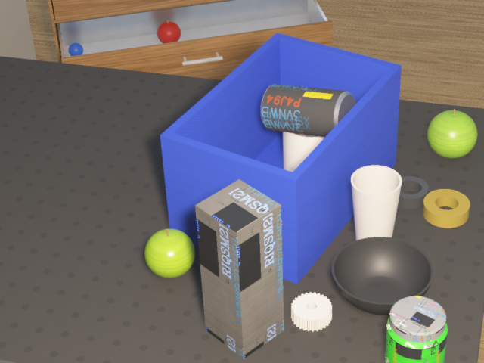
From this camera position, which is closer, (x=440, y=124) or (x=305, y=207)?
(x=305, y=207)

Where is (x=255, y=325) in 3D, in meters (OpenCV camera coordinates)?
(0.016, 0.171, 1.263)

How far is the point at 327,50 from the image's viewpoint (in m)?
1.518

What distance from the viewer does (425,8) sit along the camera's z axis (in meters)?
3.892

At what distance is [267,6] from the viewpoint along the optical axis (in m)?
3.169

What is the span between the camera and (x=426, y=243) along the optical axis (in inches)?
56.42

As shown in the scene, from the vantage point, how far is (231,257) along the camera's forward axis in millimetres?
1190

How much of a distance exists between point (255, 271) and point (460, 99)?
2322 millimetres

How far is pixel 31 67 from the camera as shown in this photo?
72.64 inches

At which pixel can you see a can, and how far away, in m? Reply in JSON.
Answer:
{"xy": [304, 109], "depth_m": 1.446}

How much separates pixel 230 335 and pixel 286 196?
7.17 inches

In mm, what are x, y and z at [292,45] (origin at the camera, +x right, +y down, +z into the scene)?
(73, -198, 1547)

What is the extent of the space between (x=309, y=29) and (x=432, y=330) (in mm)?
1897

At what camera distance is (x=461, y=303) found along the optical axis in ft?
4.394

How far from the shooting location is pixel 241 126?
152.9 centimetres

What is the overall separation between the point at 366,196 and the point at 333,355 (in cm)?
20.8

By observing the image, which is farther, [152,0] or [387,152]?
[152,0]

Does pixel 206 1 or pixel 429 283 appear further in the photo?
pixel 206 1

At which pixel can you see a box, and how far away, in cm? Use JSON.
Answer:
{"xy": [241, 267], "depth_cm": 119.2}
